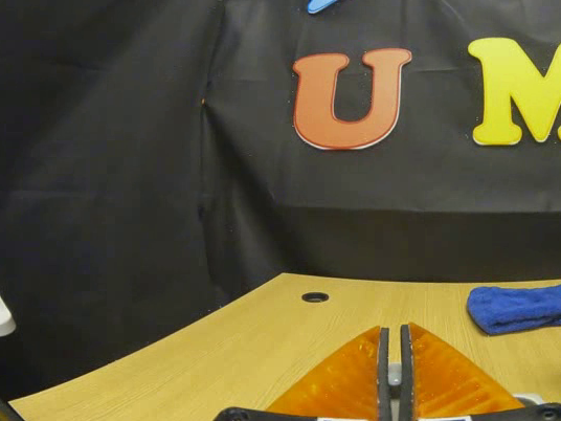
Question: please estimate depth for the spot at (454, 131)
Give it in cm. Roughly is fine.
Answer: 63 cm

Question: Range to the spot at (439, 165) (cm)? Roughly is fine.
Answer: 65 cm

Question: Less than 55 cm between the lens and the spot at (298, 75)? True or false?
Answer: False

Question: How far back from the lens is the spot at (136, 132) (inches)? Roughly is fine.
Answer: 31 in

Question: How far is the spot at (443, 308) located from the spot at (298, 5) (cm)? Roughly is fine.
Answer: 99 cm

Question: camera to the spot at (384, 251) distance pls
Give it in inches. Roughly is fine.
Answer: 28 in

